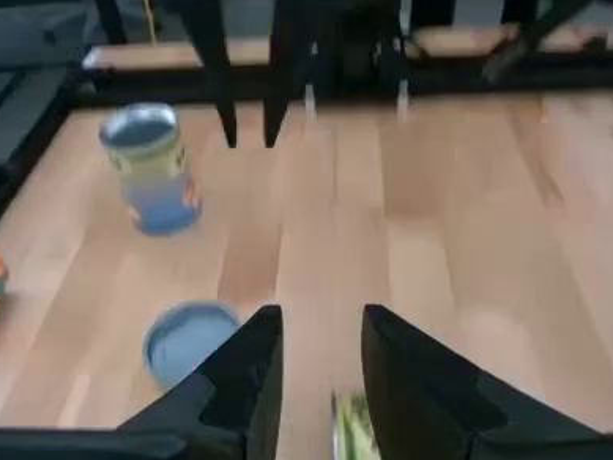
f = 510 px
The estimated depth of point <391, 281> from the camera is 417 millimetres.
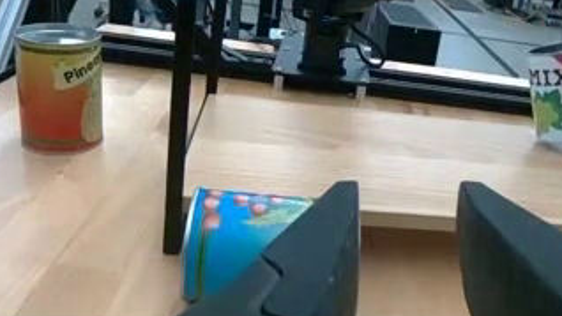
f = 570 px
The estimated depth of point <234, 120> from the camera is 516 millimetres.
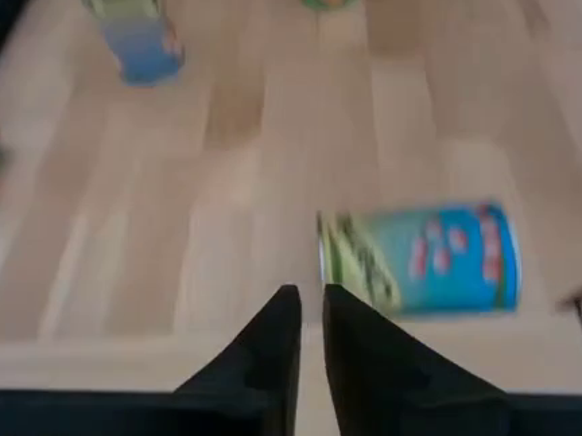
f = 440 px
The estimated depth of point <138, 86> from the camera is 403 millimetres.
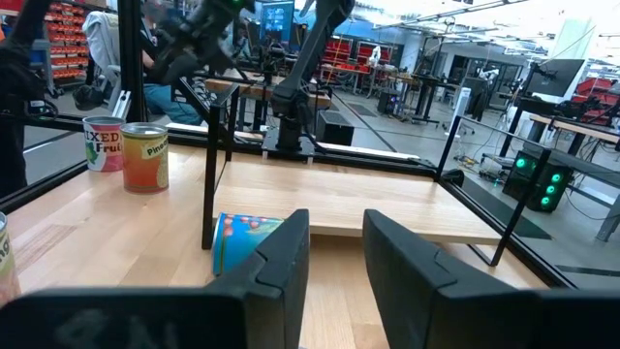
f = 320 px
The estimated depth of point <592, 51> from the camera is 3179 millimetres.
